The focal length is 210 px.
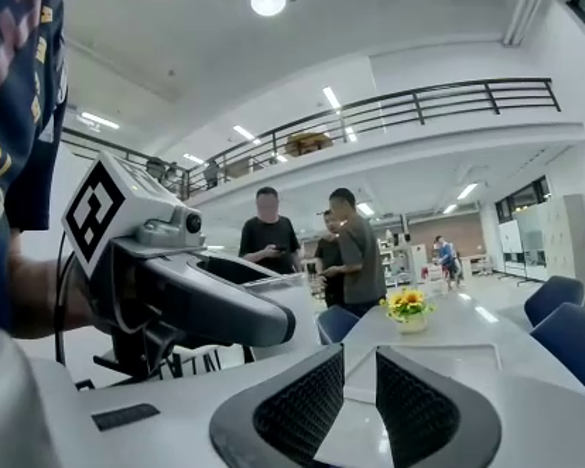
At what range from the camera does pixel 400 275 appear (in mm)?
2850

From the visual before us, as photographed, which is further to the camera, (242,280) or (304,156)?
(304,156)

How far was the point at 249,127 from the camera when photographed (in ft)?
16.17

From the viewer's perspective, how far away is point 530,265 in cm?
284.0

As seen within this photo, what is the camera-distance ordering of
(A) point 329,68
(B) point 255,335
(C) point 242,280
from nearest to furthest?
(B) point 255,335, (C) point 242,280, (A) point 329,68

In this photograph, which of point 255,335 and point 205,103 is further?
point 205,103

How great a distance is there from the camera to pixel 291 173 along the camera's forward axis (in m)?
3.50

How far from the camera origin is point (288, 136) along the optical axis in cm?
391.9

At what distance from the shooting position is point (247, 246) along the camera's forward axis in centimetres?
178.9

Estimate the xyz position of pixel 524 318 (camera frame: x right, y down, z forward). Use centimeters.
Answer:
(299.3, 116.5, 161.2)

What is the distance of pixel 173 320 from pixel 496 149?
386.9cm

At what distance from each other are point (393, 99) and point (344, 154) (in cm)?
140.8

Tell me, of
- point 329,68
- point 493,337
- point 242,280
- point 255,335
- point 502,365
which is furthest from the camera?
point 329,68

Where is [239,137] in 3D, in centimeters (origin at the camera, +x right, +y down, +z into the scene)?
(-136.5, -231.7, 515.0)

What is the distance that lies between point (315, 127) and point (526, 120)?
138.87 inches

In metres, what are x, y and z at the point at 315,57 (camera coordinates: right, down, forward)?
(0.236, -3.367, 3.454)

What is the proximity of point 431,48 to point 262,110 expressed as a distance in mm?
3732

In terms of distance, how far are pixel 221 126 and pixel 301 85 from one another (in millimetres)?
2181

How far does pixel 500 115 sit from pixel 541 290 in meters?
3.08

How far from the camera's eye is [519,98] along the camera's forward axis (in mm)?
1883

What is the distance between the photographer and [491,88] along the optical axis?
7.052ft

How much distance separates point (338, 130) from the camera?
3503mm
